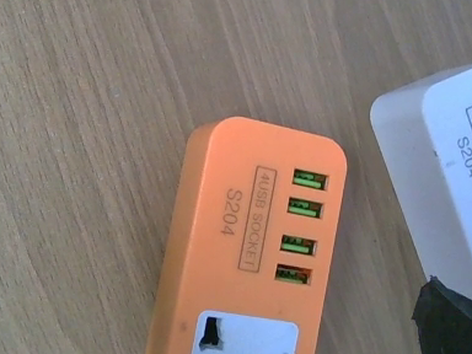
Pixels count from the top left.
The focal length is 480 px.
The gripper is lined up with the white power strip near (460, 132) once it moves 3.9 in right and 0.1 in up.
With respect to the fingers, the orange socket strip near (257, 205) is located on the right.
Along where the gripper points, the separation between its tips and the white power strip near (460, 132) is 3.4 in.
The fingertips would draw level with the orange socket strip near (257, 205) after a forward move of 2.3 in.
